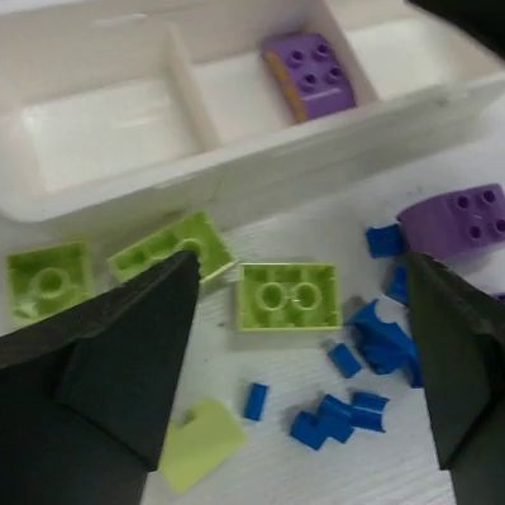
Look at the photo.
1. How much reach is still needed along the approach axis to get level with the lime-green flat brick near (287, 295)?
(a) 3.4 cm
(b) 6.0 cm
(a) 3.4 cm
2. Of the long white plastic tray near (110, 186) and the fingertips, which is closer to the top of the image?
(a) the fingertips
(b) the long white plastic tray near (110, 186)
(b) the long white plastic tray near (110, 186)
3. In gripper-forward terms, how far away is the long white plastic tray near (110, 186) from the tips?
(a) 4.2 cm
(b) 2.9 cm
(a) 4.2 cm
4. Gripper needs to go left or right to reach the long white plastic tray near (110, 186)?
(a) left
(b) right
(a) left
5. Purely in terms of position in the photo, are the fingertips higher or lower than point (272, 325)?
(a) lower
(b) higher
(b) higher
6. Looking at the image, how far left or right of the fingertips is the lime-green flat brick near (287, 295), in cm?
1.3 cm to the left
